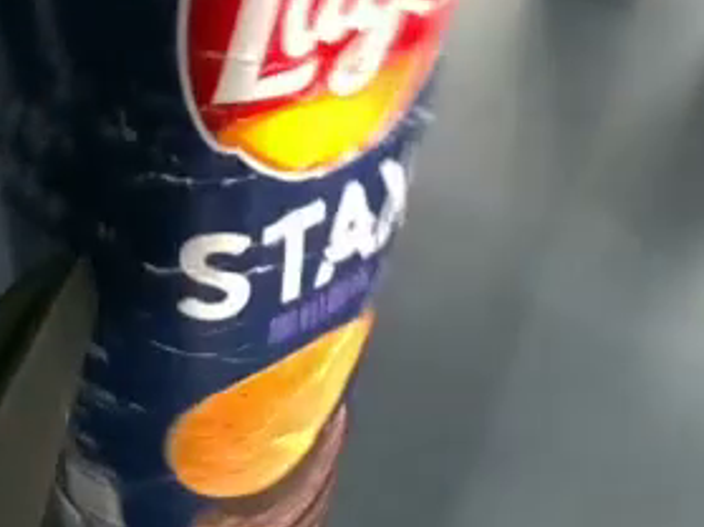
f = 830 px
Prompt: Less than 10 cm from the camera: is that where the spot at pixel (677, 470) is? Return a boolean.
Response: False

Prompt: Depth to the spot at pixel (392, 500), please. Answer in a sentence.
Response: From the lens, the spot at pixel (392, 500) is about 23.9 cm away.

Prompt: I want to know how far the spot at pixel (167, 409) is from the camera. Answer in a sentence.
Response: The distance from the camera to the spot at pixel (167, 409) is 13.6 cm.

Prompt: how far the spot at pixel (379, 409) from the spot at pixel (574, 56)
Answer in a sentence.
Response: Measured point to point, the spot at pixel (379, 409) and the spot at pixel (574, 56) are 20.6 cm apart.

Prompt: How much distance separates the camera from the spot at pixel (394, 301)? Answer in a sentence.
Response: In this image, the depth of the spot at pixel (394, 301) is roughly 28.7 cm.

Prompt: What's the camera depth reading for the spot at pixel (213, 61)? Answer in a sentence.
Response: Relative to the camera, the spot at pixel (213, 61) sits at a depth of 9.7 cm.

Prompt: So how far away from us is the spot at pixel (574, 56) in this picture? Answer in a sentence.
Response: By my estimate, the spot at pixel (574, 56) is 38.0 cm from the camera.

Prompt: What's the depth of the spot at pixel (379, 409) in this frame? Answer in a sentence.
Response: From the viewpoint of this photo, the spot at pixel (379, 409) is 25.9 cm away.

